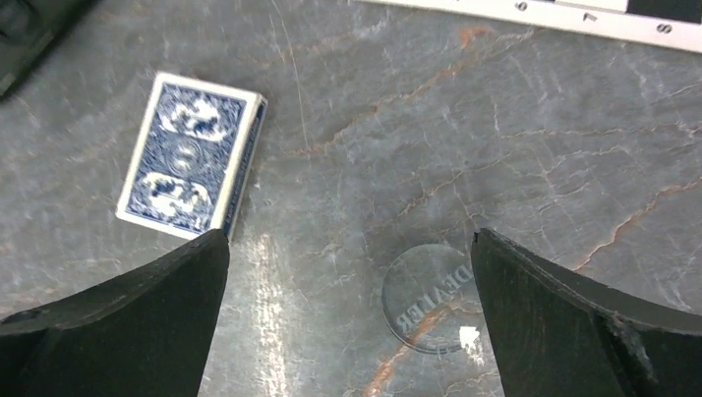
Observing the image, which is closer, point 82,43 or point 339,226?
point 339,226

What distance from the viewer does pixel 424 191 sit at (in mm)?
237

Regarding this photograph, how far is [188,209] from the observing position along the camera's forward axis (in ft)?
0.783

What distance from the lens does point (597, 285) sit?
0.307 feet

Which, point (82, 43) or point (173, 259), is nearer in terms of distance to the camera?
point (173, 259)

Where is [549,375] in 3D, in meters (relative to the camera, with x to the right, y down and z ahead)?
(0.043, 0.038, 0.092)

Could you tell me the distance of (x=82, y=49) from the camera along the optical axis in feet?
0.925

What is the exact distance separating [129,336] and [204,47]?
226mm

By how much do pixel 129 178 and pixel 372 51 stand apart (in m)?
0.160

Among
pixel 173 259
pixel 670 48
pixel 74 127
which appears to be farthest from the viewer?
pixel 74 127

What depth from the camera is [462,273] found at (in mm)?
225

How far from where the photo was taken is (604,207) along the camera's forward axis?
0.221 m

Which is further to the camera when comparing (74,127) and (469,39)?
(74,127)

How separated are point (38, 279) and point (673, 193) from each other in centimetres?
37.5

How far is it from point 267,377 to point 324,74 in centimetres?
17.9

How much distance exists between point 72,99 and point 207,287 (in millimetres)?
228

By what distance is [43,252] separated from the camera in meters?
0.274

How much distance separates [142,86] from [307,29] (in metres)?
0.113

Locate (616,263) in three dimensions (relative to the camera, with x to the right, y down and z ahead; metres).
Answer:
(0.137, 0.034, 0.217)

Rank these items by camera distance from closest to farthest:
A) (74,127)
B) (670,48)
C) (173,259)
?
1. (173,259)
2. (670,48)
3. (74,127)

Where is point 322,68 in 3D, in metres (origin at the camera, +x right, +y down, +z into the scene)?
(-0.017, -0.078, 0.253)

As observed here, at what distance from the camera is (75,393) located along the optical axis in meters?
0.068

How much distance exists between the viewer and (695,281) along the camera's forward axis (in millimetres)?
211
